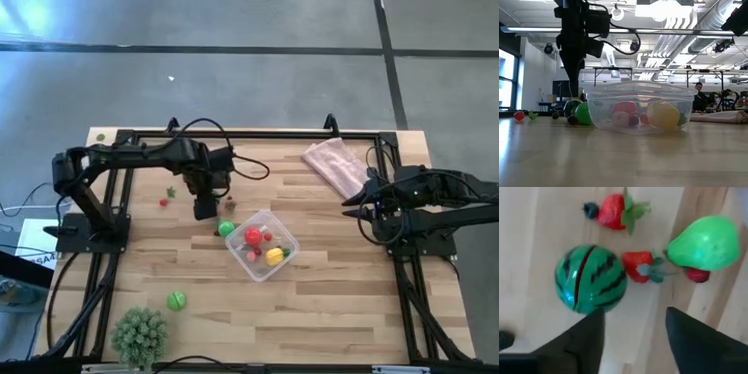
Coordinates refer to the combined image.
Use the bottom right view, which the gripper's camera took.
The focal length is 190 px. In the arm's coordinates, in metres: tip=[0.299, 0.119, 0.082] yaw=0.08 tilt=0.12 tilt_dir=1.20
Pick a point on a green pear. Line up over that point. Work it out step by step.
Green pear: at (705, 243)
Going straight down, the gripper lands at: (627, 280)
Gap right in the image ~ 0.063 m
Gap up in the image ~ 0.040 m
Image right, in the arm's axes = (cos(yaw), sin(yaw)) = (cos(0.08), sin(0.08)) = (0.997, 0.080)
Image up, in the arm's axes = (-sin(yaw), cos(yaw)) = (-0.080, 0.997)
Move = gap right * image right + gap up * image up = 0.063 * (0.997, 0.080) + 0.040 * (-0.080, 0.997) = (0.060, 0.045) m
Target = tip + move = (0.299, 0.119) + (0.060, 0.045) = (0.359, 0.164) m
Length of the move = sqrt(0.060**2 + 0.045**2) = 0.075 m
Lined up before the move (within 0.02 m)? 0.075 >= 0.02, so no
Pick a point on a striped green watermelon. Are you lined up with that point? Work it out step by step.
Striped green watermelon: at (590, 279)
Going straight down, the gripper lands at: (627, 280)
Gap right in the image ~ -0.031 m
Gap up in the image ~ 0.017 m
Image right, in the arm's axes = (cos(yaw), sin(yaw)) = (cos(0.08), sin(0.08)) = (0.997, 0.080)
Image up, in the arm's axes = (-sin(yaw), cos(yaw)) = (-0.080, 0.997)
Move = gap right * image right + gap up * image up = -0.031 * (0.997, 0.080) + 0.017 * (-0.080, 0.997) = (-0.032, 0.014) m
Target = tip + move = (0.299, 0.119) + (-0.032, 0.014) = (0.267, 0.133) m
Length of the move = sqrt((-0.032)**2 + 0.014**2) = 0.035 m
Lined up (within 0.02 m)? 0.035 >= 0.02, so no
